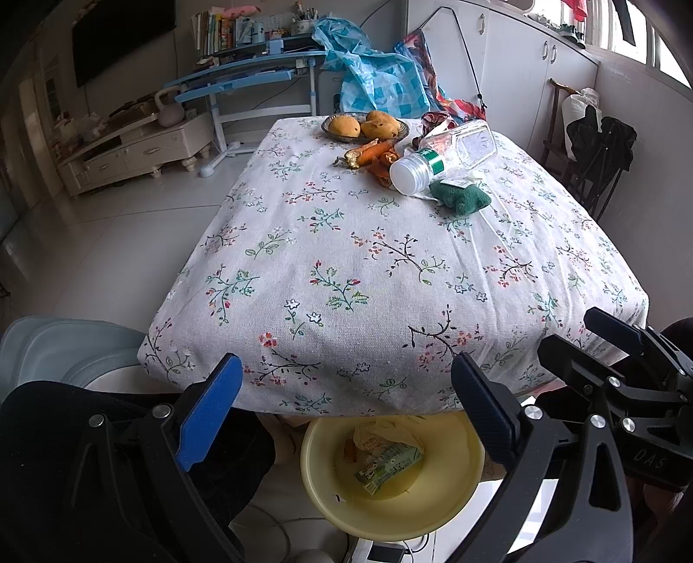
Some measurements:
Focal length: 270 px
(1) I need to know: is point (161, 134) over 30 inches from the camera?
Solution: Yes
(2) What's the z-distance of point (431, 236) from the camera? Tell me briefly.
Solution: The depth at point (431, 236) is 9.3 inches.
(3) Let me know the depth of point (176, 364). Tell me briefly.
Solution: Along the camera's viewing axis, point (176, 364) is 6.5 inches out.
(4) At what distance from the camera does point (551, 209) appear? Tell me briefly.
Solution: Point (551, 209) appears at a camera distance of 11.1 inches.
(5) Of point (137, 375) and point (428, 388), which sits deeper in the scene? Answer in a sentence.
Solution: Looking at point (137, 375) and point (428, 388), the one further back is point (137, 375).
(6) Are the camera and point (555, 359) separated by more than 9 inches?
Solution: No
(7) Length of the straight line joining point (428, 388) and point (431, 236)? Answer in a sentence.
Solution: The direct distance between point (428, 388) and point (431, 236) works out to 5.3 inches.
